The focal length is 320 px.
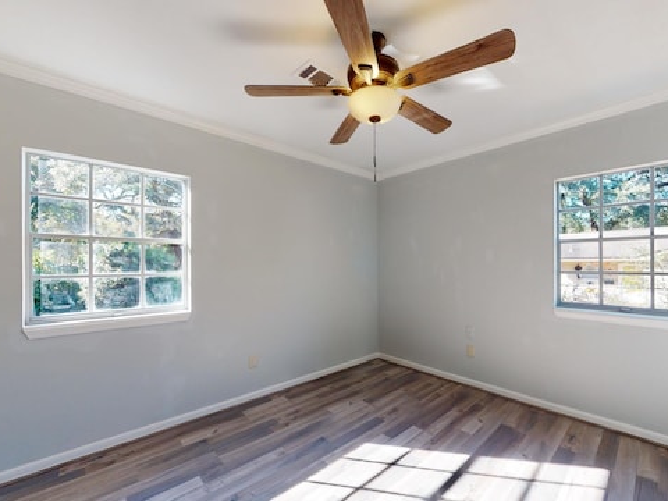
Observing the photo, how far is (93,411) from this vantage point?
2.33 m

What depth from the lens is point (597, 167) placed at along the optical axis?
2321 mm

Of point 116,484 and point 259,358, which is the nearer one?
point 116,484

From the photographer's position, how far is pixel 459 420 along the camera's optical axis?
8.22 ft

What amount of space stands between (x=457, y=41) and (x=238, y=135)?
2.00 m

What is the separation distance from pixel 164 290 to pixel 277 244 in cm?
103

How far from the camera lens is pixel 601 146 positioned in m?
2.30

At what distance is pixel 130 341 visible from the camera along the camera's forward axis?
2468 mm

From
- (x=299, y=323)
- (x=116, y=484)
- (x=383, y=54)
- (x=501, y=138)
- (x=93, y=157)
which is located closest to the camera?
(x=383, y=54)

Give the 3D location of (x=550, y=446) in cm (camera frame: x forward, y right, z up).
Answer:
(210, 153, -137)

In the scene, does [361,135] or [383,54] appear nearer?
[383,54]

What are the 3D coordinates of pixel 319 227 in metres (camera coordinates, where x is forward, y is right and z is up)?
(3.58, -0.14, 0.26)

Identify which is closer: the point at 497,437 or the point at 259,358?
the point at 497,437

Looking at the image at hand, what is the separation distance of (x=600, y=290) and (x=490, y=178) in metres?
1.33

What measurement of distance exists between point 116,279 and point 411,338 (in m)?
2.92

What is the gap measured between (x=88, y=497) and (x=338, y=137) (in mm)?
2585

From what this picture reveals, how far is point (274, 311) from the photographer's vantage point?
3207 mm

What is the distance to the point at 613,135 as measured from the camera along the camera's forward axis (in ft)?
7.35

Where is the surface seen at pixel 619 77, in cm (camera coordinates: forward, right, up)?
(187, 184, 111)

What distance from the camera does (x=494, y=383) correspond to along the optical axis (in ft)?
9.65

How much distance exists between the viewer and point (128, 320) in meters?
2.46

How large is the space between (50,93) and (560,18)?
3000mm

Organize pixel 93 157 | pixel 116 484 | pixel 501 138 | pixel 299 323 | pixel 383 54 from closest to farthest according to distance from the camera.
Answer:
pixel 383 54 < pixel 116 484 < pixel 93 157 < pixel 501 138 < pixel 299 323
